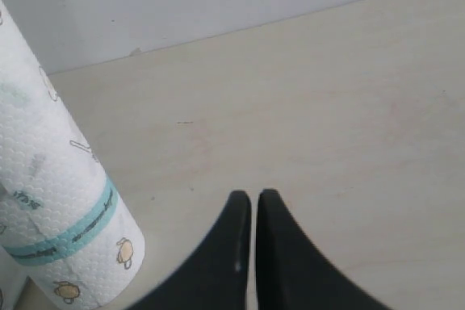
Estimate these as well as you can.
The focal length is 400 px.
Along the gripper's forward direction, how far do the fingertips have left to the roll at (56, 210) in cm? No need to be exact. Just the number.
12
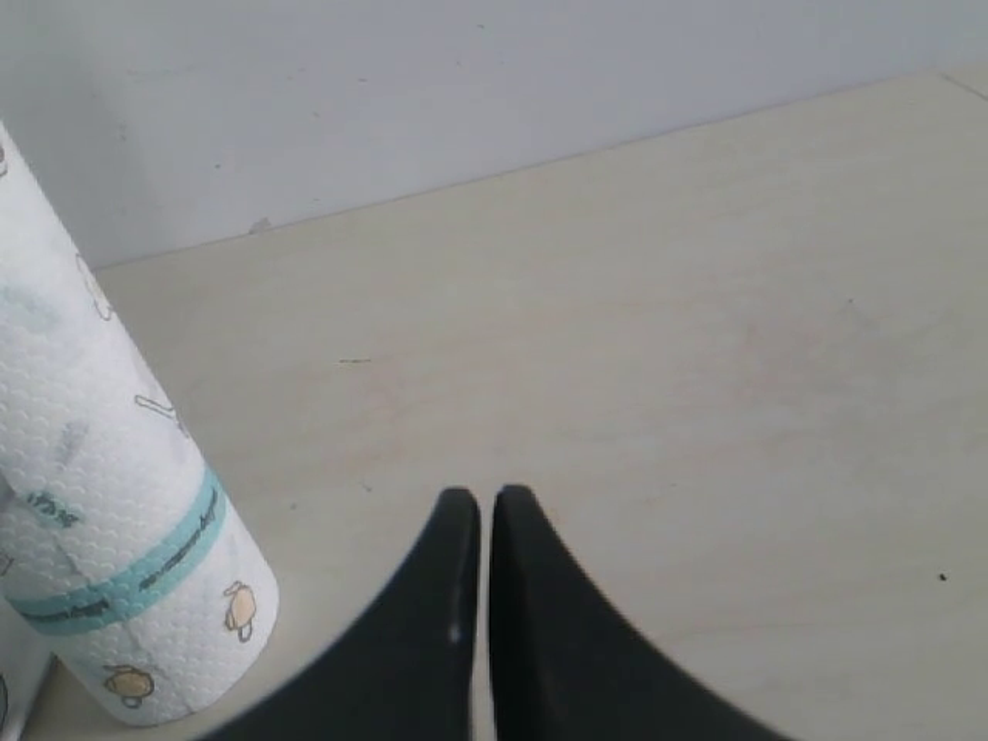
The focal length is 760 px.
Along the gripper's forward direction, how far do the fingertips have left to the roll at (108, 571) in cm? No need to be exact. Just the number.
12
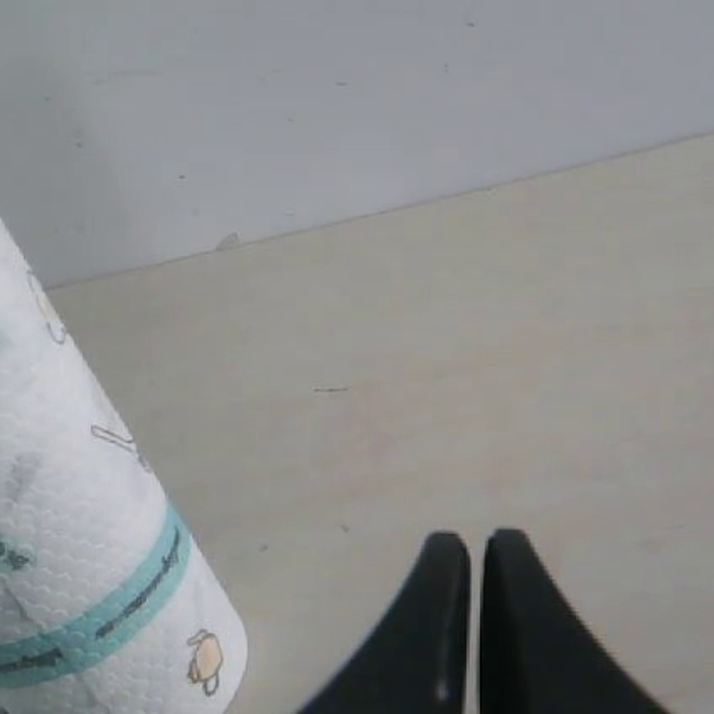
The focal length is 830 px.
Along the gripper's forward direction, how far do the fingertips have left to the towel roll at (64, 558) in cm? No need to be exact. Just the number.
12
